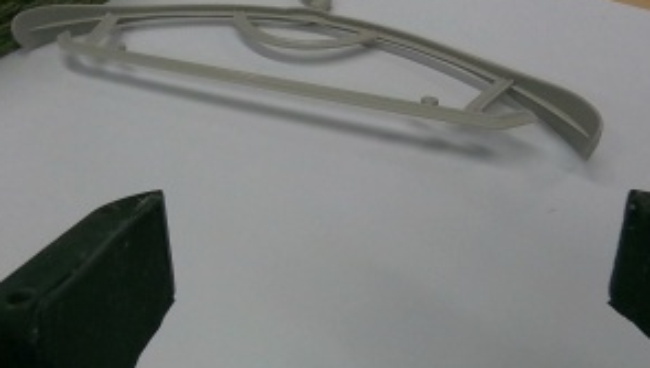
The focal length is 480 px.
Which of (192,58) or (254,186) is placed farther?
(192,58)

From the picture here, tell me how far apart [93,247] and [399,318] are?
16.3 centimetres

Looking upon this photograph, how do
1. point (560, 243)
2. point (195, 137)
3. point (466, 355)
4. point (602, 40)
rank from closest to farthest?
1. point (466, 355)
2. point (560, 243)
3. point (195, 137)
4. point (602, 40)

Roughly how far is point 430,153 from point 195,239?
13.8 cm

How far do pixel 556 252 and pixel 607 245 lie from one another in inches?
0.98

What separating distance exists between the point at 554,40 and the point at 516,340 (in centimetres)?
22.9

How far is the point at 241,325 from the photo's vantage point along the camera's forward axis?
21.7 cm

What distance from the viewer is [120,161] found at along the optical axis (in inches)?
11.53

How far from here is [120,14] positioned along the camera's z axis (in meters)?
0.387

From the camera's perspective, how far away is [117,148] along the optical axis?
30.1 centimetres

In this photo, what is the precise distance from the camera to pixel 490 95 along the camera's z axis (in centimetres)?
27.8

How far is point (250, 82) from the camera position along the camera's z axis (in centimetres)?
31.2

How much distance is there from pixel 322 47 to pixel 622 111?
0.197 metres

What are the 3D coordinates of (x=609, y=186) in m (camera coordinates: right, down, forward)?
(0.151, 0.001, 0.246)

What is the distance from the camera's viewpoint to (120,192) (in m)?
0.277

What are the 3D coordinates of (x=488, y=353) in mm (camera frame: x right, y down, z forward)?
(68, 71, 197)

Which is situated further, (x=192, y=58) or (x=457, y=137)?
(x=192, y=58)

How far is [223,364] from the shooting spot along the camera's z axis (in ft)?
0.677

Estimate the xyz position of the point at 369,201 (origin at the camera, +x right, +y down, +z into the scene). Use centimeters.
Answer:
(2.4, 0.9, 25.5)

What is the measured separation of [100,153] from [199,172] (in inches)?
2.72

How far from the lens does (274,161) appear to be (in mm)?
281

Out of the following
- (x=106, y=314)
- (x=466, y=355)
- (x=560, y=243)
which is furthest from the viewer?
(x=560, y=243)
